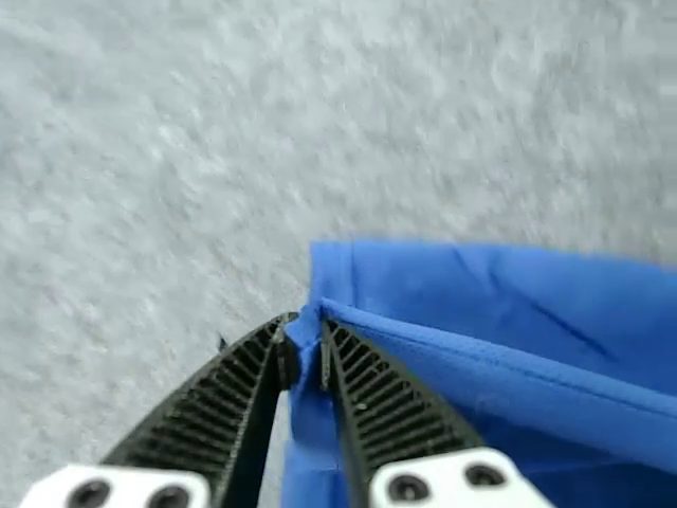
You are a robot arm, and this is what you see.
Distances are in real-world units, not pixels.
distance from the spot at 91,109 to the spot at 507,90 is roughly 0.184 m
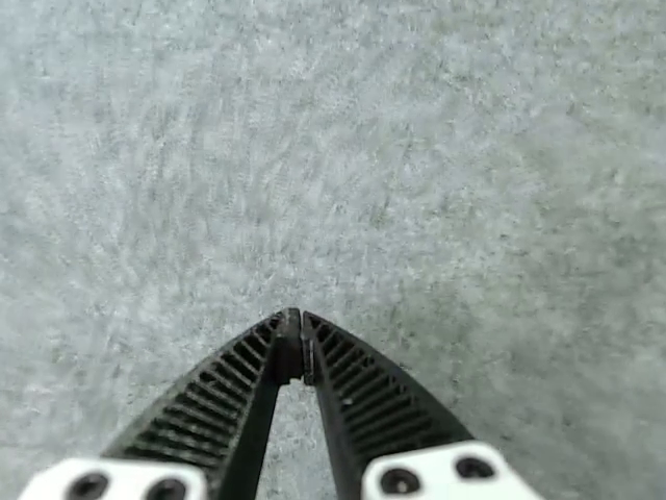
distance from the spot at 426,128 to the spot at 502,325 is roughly 0.072 m
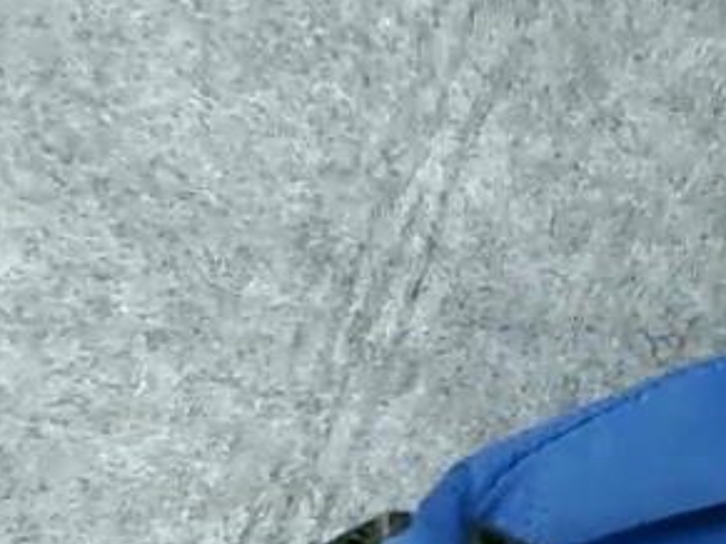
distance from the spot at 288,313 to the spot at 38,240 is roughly 0.047 m
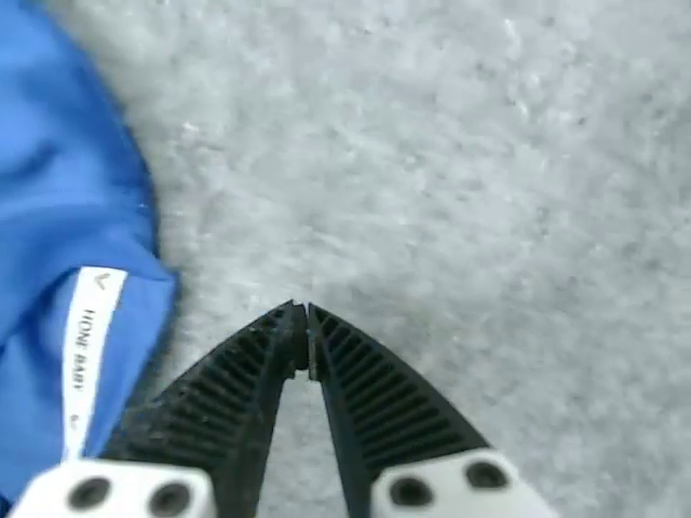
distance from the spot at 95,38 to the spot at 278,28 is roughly 0.045 m
